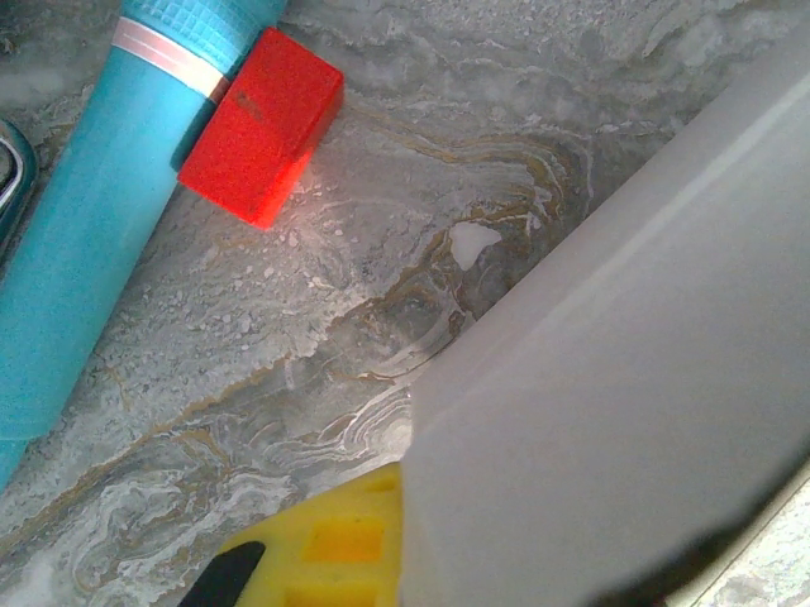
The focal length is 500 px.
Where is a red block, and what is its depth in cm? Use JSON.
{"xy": [246, 163], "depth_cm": 16.4}
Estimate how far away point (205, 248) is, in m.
0.19
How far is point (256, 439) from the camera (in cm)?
20.1
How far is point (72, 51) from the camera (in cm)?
18.1
